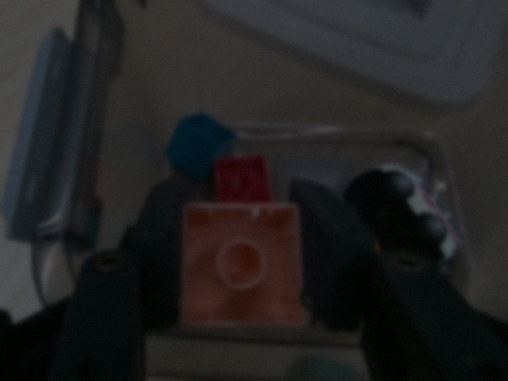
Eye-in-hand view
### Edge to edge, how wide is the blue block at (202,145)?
0.031 m

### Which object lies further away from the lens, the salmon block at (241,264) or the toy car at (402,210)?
the toy car

